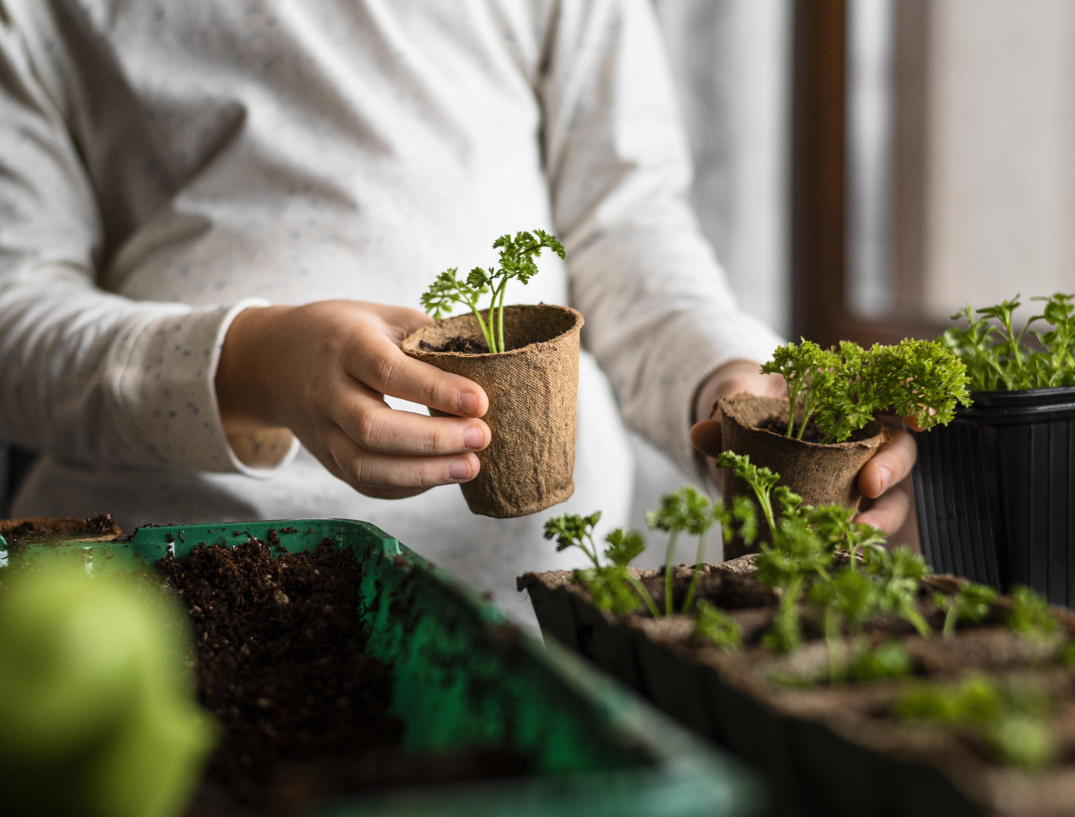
Give the depth of the curly parsley plant at pixel <869, 384> relative to the camera.
Answer:
That's 429 millimetres.
How far is the spot at pixel <124, 690> from where the picture was taken?
Answer:
The spot at pixel <124, 690> sits about 251 millimetres away.
farther from camera: the spot at pixel <181, 237> or the spot at pixel <776, 454>?
Answer:
It's the spot at pixel <181, 237>.
From where this photo was taken, how far away is the brown fiber pot at pixel <518, 405>?
Answer:
Roughly 443 millimetres.
